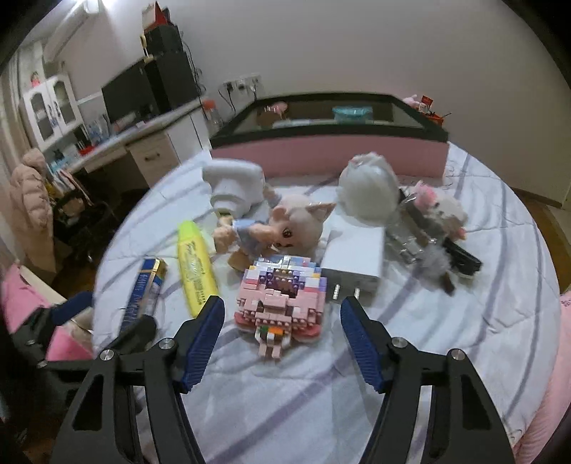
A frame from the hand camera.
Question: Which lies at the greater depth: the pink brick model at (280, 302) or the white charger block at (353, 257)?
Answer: the white charger block

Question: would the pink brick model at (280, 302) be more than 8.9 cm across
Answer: no

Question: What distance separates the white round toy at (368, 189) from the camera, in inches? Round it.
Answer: 6 in

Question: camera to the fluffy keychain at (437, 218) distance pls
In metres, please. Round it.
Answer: 0.13 m

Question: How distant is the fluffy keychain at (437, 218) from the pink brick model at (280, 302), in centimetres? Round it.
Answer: 12 cm

